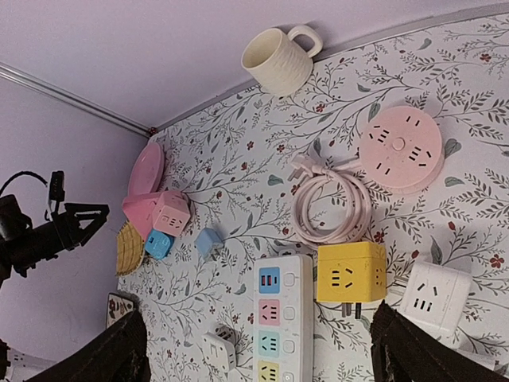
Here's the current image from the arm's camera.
the pink cube socket at (170, 215) width (real) = 0.073 metres.
the pink plate distance from viewpoint = 0.758 metres.
